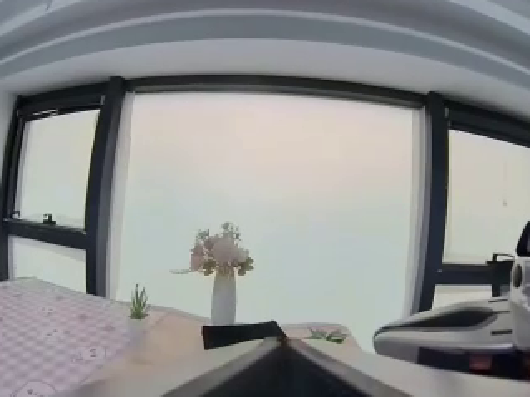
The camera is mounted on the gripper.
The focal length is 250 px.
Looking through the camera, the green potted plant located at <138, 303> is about 64.2 centimeters away.
